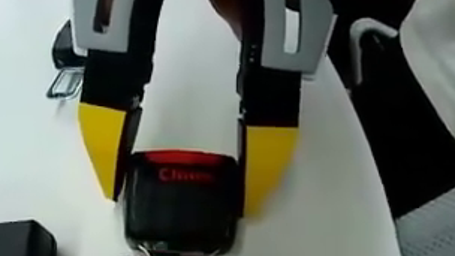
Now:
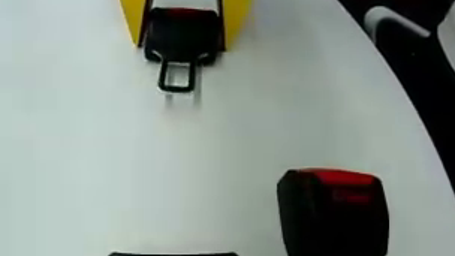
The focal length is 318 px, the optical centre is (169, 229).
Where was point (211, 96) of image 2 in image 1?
hidden
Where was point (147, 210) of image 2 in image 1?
[27, 179]
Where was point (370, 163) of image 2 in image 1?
hidden
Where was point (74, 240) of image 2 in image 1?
out of view
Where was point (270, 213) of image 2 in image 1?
hidden
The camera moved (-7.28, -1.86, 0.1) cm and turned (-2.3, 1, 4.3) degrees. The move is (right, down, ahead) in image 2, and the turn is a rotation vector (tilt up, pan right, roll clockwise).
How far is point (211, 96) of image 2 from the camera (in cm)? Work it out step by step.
Match in image 1: hidden, so can't triangulate
Depth by eye ≈ 18.8 cm
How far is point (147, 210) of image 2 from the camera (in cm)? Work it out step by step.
Match in image 1: (27, 179)
Lens distortion: too large to triangulate
Depth by eye ≈ 15.8 cm
